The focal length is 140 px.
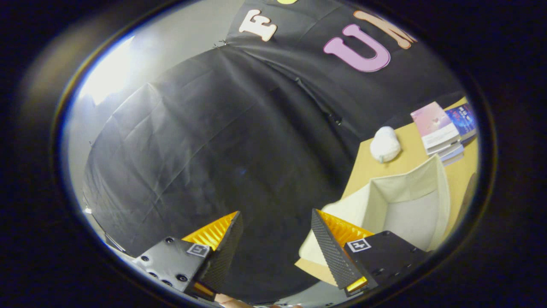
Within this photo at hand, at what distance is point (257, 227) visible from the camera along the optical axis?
540mm

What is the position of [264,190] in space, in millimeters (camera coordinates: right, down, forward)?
(-53, 153, 589)

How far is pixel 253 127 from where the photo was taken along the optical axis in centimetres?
62.0

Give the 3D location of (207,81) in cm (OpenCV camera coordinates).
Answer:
(-36.4, -47.5, 56.6)

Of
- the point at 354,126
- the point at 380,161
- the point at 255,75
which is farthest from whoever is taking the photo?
the point at 354,126

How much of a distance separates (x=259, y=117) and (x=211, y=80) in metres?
0.373

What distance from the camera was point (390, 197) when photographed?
0.924 feet

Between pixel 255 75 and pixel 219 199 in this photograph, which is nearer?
pixel 219 199

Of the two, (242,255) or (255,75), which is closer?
(242,255)

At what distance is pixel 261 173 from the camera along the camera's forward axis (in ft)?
1.975

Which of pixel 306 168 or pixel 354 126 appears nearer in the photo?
pixel 306 168

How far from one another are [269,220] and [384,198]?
0.469 m

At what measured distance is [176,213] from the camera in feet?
1.479

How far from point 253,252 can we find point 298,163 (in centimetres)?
53.5

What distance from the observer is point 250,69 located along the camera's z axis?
65.9cm

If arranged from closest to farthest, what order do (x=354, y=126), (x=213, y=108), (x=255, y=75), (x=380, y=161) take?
1. (x=380, y=161)
2. (x=213, y=108)
3. (x=255, y=75)
4. (x=354, y=126)

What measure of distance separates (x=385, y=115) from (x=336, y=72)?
0.404 m

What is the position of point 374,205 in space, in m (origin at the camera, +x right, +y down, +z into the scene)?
(0.246, 0.133, 0.270)

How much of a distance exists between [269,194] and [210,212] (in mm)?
272

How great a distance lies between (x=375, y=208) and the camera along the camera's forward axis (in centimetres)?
26.8

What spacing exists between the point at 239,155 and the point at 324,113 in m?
0.597

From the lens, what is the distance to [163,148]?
47.1 cm

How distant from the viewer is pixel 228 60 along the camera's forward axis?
611mm
